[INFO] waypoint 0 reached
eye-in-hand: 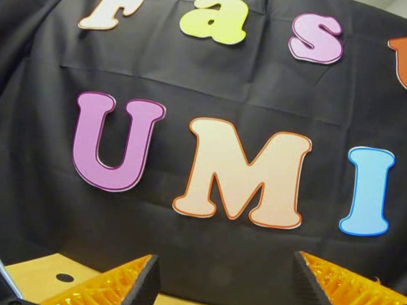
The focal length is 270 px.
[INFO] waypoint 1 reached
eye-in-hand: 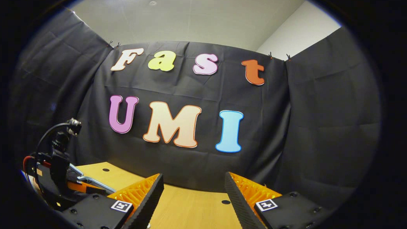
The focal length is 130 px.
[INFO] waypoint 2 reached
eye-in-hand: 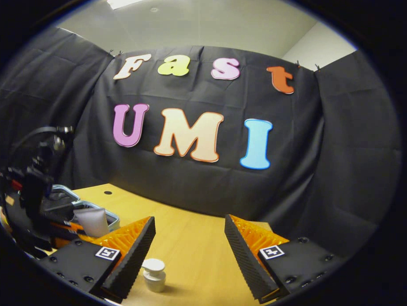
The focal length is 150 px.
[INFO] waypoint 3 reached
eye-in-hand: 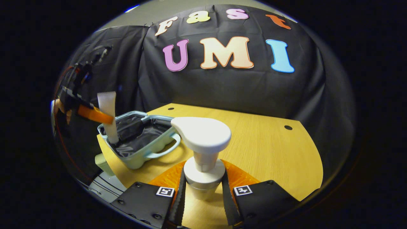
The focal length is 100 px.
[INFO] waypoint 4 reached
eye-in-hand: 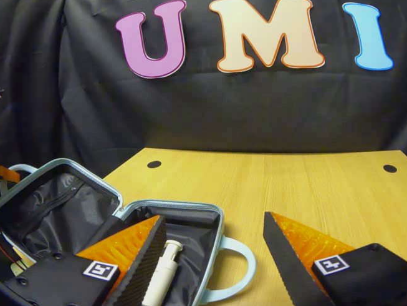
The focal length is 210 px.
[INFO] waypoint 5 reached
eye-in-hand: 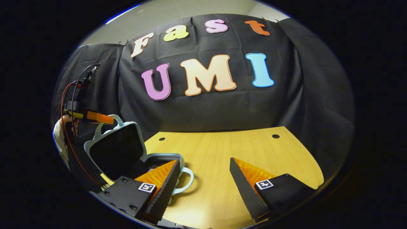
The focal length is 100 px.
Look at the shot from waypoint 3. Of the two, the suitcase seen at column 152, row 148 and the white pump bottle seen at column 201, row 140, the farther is the suitcase.
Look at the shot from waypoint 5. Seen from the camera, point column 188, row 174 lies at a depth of 399 millimeters.
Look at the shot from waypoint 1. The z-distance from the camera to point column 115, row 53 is 947 millimeters.
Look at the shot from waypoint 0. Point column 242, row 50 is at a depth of 806 millimeters.
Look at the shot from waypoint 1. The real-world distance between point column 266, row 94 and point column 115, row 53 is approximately 1544 millimeters.
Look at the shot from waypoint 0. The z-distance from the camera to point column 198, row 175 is 735 millimeters.
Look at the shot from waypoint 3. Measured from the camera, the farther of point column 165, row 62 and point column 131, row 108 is point column 131, row 108.
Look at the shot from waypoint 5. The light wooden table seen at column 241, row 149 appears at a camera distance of 535 millimeters.
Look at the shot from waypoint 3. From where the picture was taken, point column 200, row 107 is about 832 millimeters away.
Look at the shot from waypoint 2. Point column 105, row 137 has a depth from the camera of 807 millimeters.
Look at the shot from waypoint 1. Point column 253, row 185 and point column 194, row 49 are 1153 millimeters apart.
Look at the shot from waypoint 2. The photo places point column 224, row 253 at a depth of 410 millimeters.
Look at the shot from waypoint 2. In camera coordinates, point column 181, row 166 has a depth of 776 millimeters.
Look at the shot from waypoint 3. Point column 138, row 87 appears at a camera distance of 965 millimeters.
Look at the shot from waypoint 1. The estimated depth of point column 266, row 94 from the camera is 860 millimeters.
